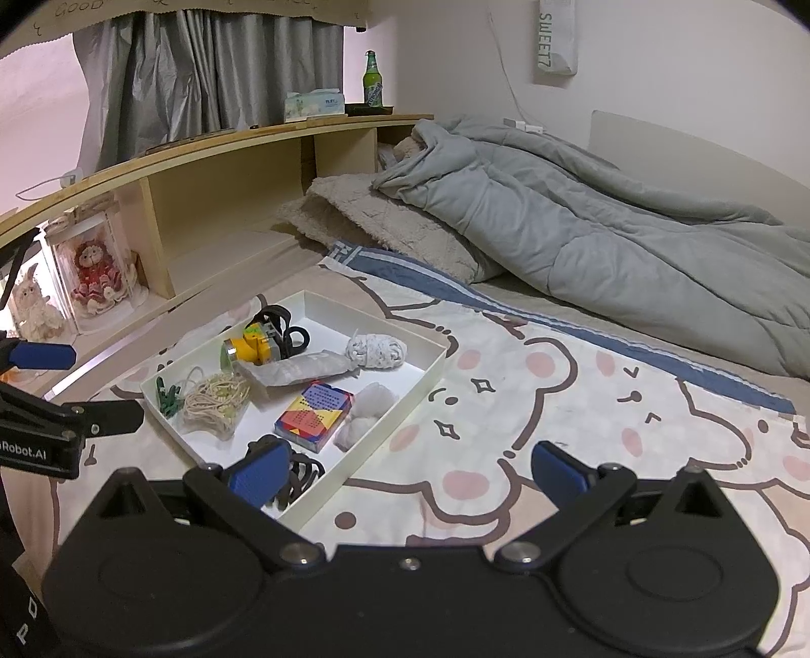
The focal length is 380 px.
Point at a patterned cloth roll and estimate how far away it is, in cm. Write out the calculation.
Position in the image: (377, 352)
Edges: (345, 350), (407, 353)
Apparent span = √((407 − 345)² + (353 − 350)²) = 62 px
Actual span ≈ 8.6 cm
Distance = focal length × actual span / apparent span = 380 × 8.6 / 62 = 52.7 cm
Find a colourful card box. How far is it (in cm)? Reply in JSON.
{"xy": [314, 415], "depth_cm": 41.9}
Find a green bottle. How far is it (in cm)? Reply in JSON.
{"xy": [373, 79], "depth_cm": 106.5}
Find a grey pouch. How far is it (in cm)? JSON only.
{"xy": [299, 372], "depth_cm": 45.3}
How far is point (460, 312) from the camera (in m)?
0.63
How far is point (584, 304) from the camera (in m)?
0.68
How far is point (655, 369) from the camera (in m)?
0.48
